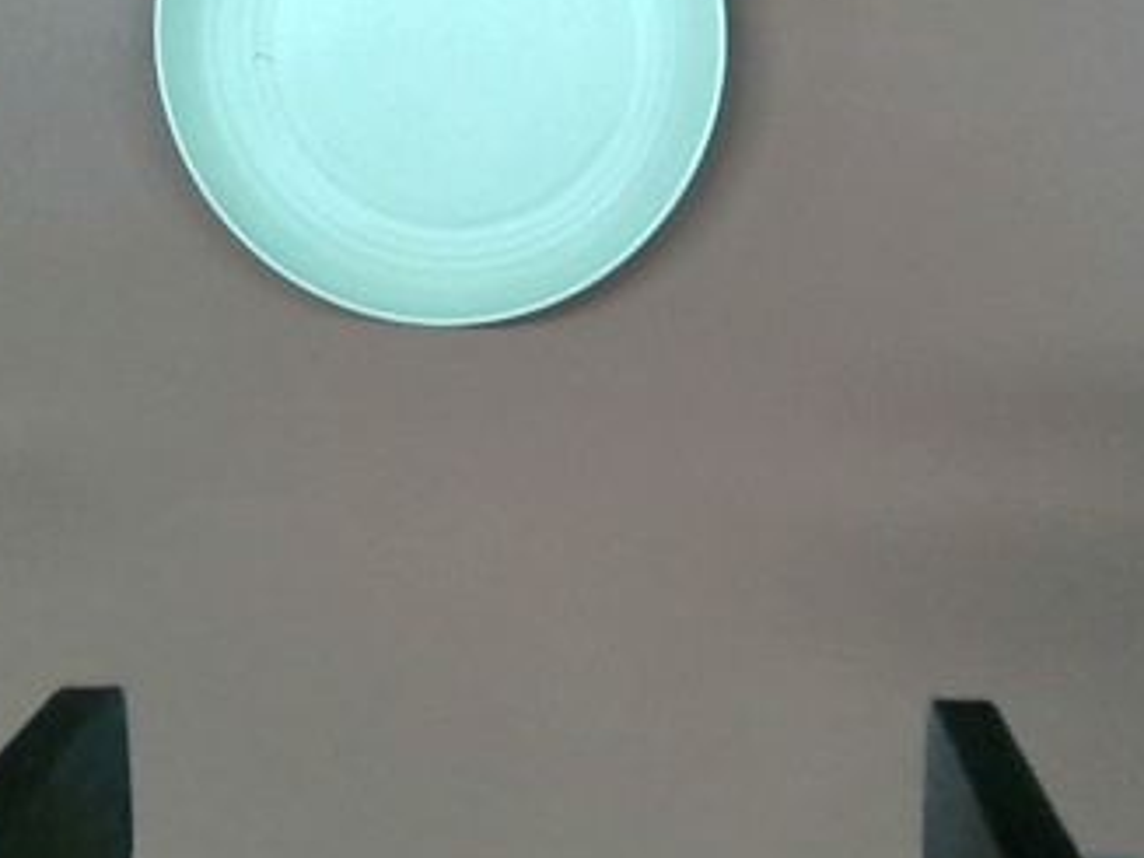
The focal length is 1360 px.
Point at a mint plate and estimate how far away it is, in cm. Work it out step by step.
Position in the image: (439, 36)
Opposite edges: (155, 36), (729, 36)
Span in the image = 729 - 155 = 574 px
Real span ~ 22.7 cm
Depth = focal length * real span / span in the image = 1360 * 22.7 / 574 = 53.8 cm
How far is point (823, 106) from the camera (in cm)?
55.0
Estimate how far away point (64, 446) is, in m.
0.580
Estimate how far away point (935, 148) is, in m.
0.550
